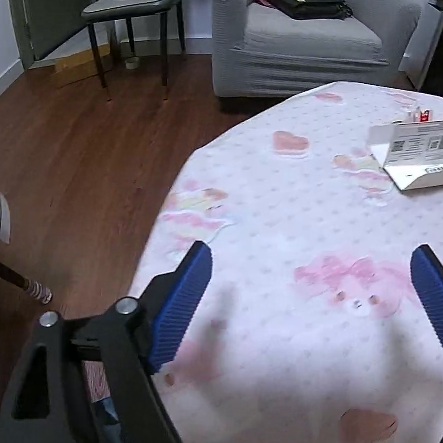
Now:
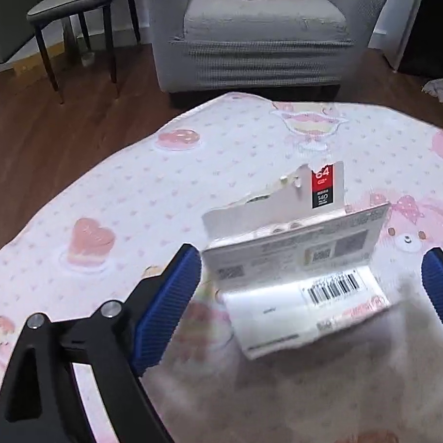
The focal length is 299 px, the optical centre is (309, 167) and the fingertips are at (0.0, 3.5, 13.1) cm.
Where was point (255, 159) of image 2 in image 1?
[378, 112]
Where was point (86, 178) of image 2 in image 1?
[269, 112]
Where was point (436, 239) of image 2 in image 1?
out of view
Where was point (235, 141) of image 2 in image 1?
[364, 102]
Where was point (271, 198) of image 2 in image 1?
[402, 123]
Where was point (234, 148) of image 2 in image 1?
[364, 105]
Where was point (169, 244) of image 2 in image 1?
[346, 145]
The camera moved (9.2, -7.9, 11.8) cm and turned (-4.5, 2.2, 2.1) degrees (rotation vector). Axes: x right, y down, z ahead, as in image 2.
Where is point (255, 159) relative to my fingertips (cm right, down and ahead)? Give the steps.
In image 1: (378, 112)
Lens distortion: small
Without the rotation = (378, 112) rotated by (4.5, -2.2, -2.1) degrees = (365, 86)
Shift in x = 365 - 255 = 110 px
Pixels from centre = 365 - 309 = 56 px
Depth = (focal length * move right - pixels from centre * move ahead) / shift = (299 * 9.2 - 56 * 11.8) / 110 = (2750.8 - 660.8) / 110 = 2090 / 110 = 19.0 cm
Right of the camera = (x - centre x) * depth / focal length = (255 - 309) * 19.0 / 299 = -3.4 cm
Down from the camera = (y - centre y) * depth / focal length = (159 - 167) * 19.0 / 299 = -0.5 cm
Offset = (right, down, depth) - fingertips = (-3.4, -0.5, 19.0) - (0.0, 3.5, 13.1) = (-3.4, -4.0, 5.9) cm
Would closing now pinch that exact spot? no
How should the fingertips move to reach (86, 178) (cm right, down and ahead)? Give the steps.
In image 1: (269, 112)
Lens distortion: too large to triangulate
Estimated depth: about 14.9 cm
Right of the camera: about -14.0 cm
Down from the camera: about 0.7 cm
Offset = (right, down, depth) - fingertips = (-14.0, 0.7, 14.9) - (0.0, 3.5, 13.1) = (-14.0, -2.8, 1.8) cm
Would closing now pinch that exact spot? no
